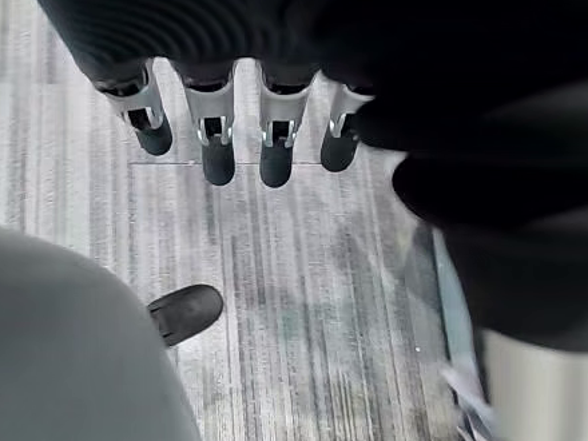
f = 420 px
Q1. Between the spot at [301, 334] and the spot at [493, 388], what's closest to the camera?
Options: the spot at [301, 334] | the spot at [493, 388]
A1. the spot at [493, 388]

Q2. When you look at this picture and think about how far things are from the camera, which would you say is nearer, the spot at [211, 20] or the spot at [44, 177]?
Options: the spot at [211, 20] | the spot at [44, 177]
A2. the spot at [211, 20]

Q3. Next, the distance between the spot at [396, 390] and the spot at [274, 274].
Options: 30.9 centimeters | 22.1 centimeters | 15.7 centimeters | 43.3 centimeters
A3. 22.1 centimeters

Q4. Estimate how far from the lens the spot at [376, 321] is.
Options: 16.6 centimeters | 30.8 centimeters | 57.3 centimeters
A4. 57.3 centimeters

Q5. In this photo, does the spot at [396, 390] lie less than 80 centimeters from the point the shot was taken from?
Options: Yes | No
A5. Yes

